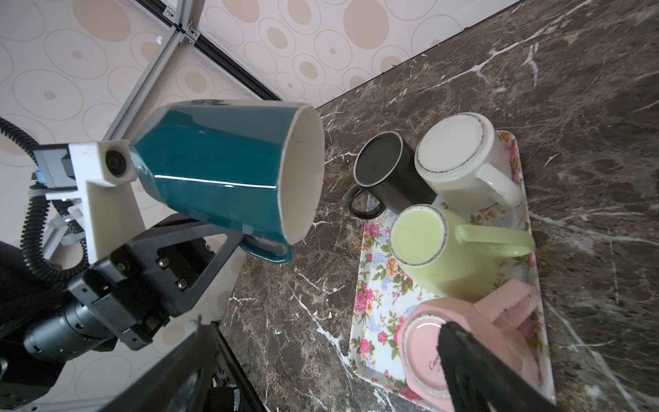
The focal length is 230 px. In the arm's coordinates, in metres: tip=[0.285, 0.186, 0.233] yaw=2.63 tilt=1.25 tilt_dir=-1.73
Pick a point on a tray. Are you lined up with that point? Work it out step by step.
Tray: pixel (374, 321)
Going straight down, the gripper lands at: (496, 367)
Gap right in the picture ≈ -0.133 m
Gap up in the picture ≈ 0.056 m
Picture right, in the arm's axes = (cos(yaw), sin(yaw)) = (cos(2.63), sin(2.63)) = (-0.872, 0.490)
Picture up, in the arm's axes = (-sin(yaw), cos(yaw)) = (-0.490, -0.872)
Move = gap right × picture right + gap up × picture up = -0.133 × (-0.872, 0.490) + 0.056 × (-0.490, -0.872) = (0.089, -0.114) m
Target = tip + move = (0.285, 0.186) + (0.089, -0.114) = (0.374, 0.072) m
Length of the move = √(0.089² + (-0.114)²) = 0.145 m
Lined up (within 0.02 m)? 0.145 ≥ 0.02, so no
